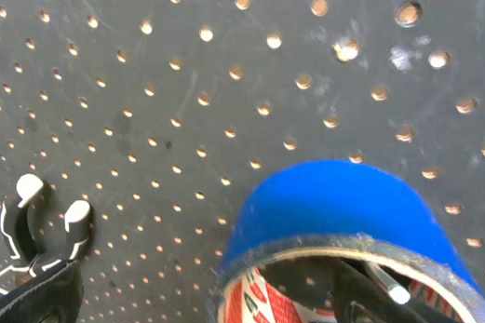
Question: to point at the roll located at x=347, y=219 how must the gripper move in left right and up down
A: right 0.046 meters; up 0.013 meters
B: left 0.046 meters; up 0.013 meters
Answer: A

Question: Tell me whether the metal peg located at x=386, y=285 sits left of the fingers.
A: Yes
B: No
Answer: B

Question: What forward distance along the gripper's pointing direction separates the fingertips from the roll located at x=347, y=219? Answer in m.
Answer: 0.008 meters.

